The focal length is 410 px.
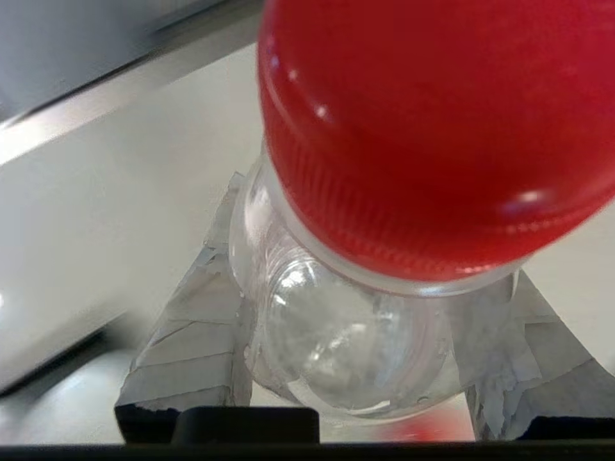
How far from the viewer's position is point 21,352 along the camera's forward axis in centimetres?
38.8

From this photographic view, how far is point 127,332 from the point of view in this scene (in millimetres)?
397

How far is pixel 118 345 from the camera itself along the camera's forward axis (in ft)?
1.291

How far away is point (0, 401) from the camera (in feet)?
1.227

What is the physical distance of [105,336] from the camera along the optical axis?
39.5cm
